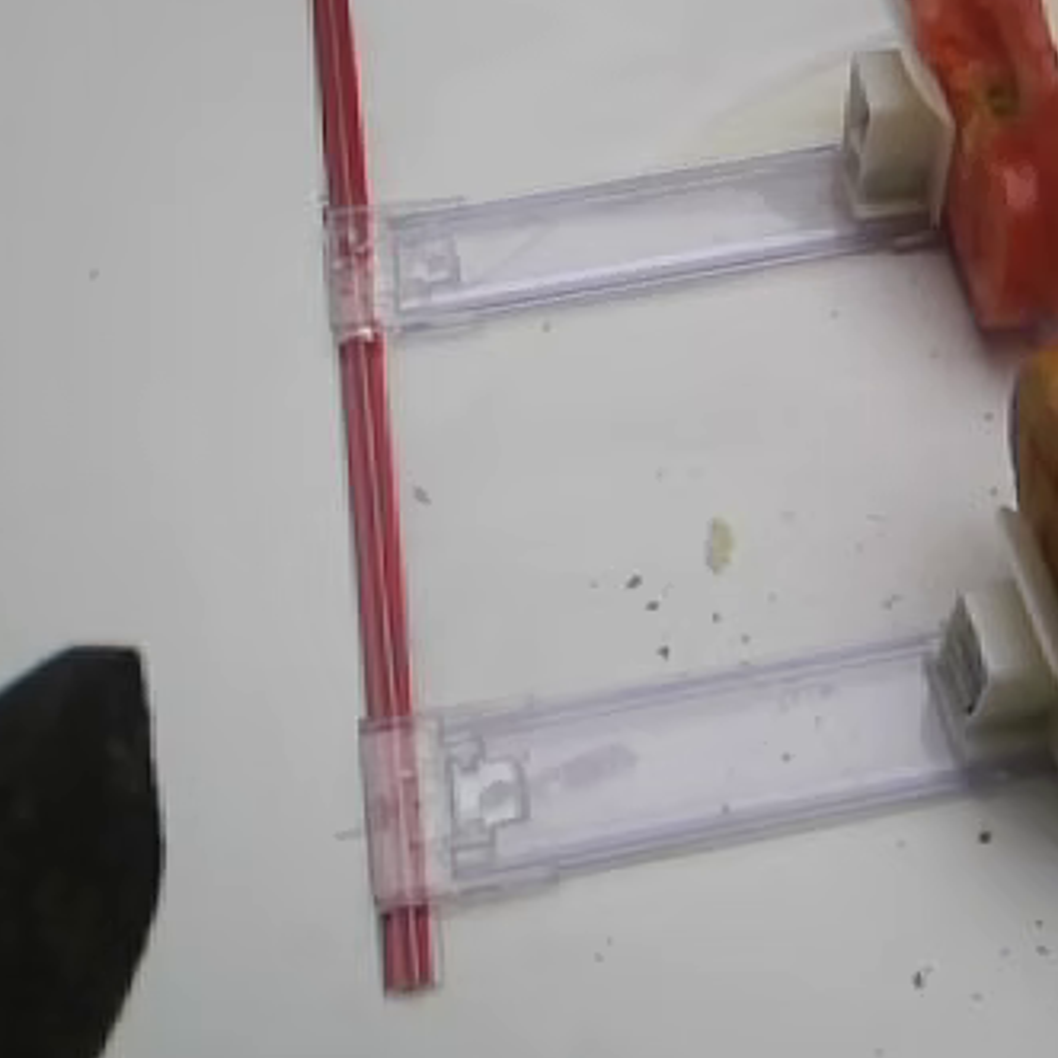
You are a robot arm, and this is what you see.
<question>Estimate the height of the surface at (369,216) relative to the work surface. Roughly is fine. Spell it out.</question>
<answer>Zero millimetres.</answer>
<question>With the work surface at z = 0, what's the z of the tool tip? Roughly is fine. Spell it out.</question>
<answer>Two hundred seven millimetres.</answer>
